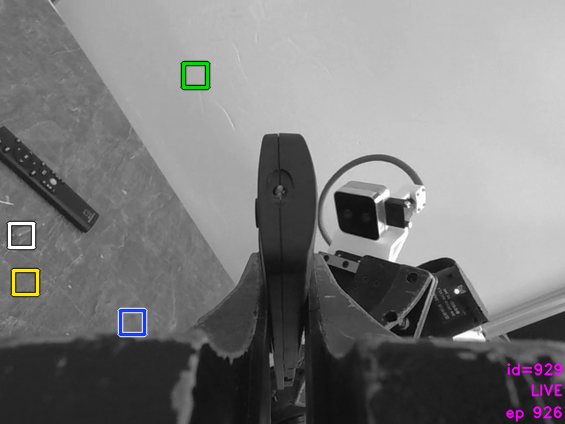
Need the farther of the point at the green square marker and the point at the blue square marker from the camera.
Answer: The point at the green square marker.
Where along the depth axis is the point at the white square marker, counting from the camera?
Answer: Approximately 42.0 cm.
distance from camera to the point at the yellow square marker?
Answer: Approximately 40.1 cm.
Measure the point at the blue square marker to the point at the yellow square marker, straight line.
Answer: Approximately 14.8 cm.
